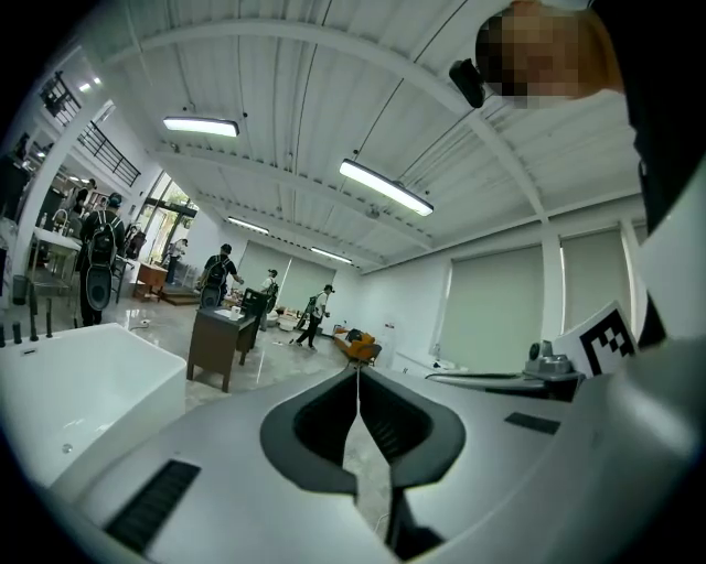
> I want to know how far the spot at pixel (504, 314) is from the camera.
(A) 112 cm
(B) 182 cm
B
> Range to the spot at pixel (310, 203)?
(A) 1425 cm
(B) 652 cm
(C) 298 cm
C
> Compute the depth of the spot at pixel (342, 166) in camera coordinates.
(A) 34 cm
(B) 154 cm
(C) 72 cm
B
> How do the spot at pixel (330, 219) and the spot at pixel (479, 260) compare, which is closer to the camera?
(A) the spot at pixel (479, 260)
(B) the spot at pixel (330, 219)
A
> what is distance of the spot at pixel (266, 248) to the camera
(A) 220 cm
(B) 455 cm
B
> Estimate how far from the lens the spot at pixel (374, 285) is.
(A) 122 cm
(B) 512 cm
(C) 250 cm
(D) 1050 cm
B
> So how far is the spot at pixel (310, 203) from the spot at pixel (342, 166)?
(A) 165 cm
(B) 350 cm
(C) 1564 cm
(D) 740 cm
A
